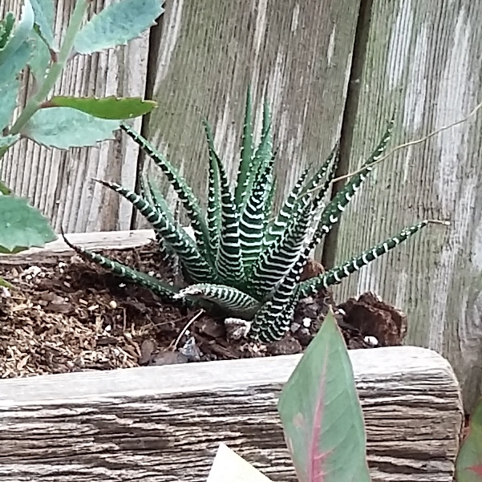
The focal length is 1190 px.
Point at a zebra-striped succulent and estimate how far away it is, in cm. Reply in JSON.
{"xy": [248, 232], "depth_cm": 48.5}
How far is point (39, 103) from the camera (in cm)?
42.4
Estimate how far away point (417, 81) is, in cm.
63.6
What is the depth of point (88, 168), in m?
0.60
